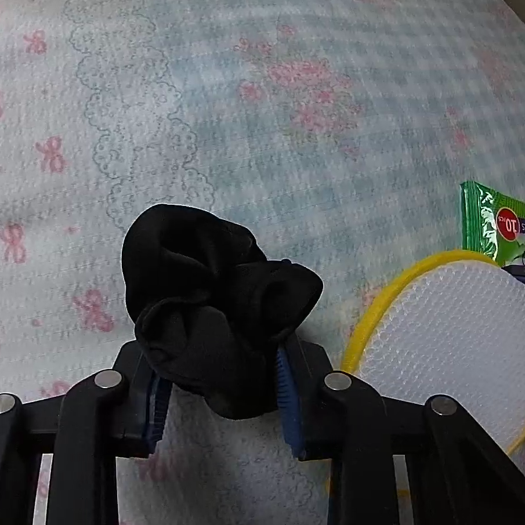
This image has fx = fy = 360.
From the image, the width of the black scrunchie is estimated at 47 mm.
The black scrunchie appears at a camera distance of 95 mm.
